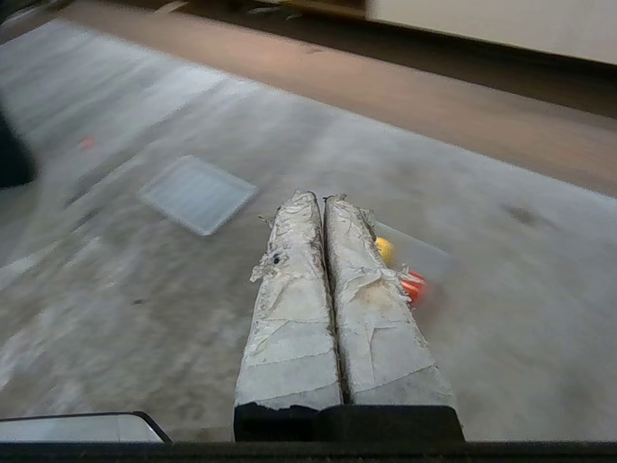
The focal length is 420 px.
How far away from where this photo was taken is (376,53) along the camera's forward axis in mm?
1474

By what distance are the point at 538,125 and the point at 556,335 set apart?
0.64 metres

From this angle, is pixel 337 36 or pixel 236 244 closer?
pixel 236 244

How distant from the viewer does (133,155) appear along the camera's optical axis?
1.19 m

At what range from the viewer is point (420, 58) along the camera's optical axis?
56.24 inches

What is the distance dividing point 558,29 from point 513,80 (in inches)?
7.37

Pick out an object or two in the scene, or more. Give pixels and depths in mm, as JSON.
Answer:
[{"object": "box", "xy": [425, 253], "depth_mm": 867}]

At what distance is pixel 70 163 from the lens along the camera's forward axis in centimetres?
119.5

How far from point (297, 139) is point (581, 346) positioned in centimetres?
81.4

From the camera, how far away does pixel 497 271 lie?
0.85 m

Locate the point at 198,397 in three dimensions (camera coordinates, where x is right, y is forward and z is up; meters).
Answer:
(-0.198, 0.721, -0.295)

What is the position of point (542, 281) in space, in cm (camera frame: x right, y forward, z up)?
(45.6, 83.1, -9.8)

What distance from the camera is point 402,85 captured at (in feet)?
4.36

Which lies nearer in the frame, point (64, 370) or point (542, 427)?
point (542, 427)

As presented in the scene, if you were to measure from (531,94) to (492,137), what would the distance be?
0.812 feet

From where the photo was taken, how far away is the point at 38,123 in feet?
4.44

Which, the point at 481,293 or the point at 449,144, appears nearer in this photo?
the point at 481,293

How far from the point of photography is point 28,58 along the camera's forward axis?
5.596 feet
